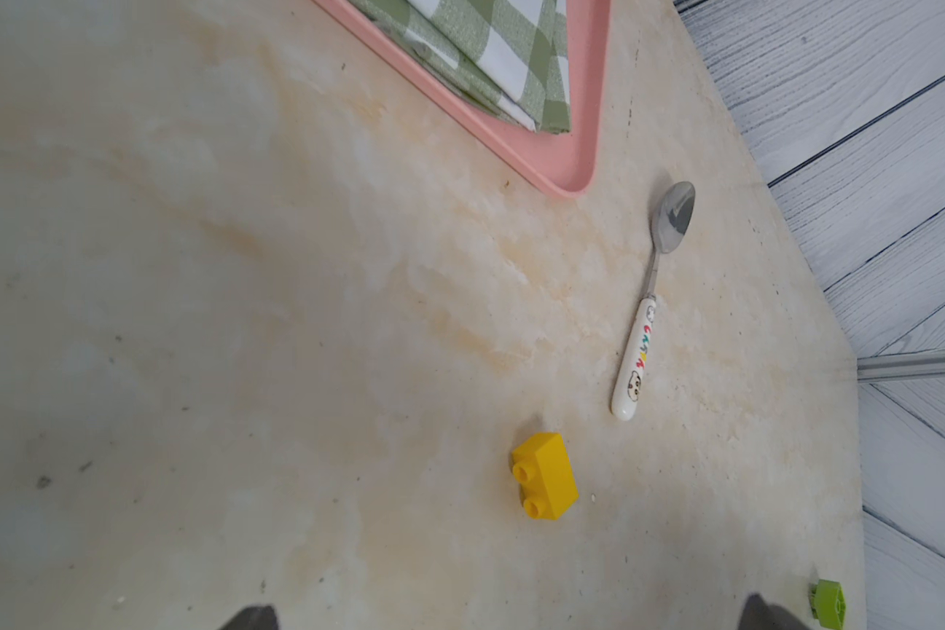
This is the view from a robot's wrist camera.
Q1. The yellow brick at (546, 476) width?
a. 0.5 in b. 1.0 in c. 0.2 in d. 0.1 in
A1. b.

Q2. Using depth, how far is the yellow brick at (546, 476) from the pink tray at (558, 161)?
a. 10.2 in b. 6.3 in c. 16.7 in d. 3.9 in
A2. b.

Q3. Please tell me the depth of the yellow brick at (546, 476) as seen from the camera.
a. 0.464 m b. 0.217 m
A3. b.

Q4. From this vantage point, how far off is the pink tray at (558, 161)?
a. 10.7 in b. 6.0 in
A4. a.

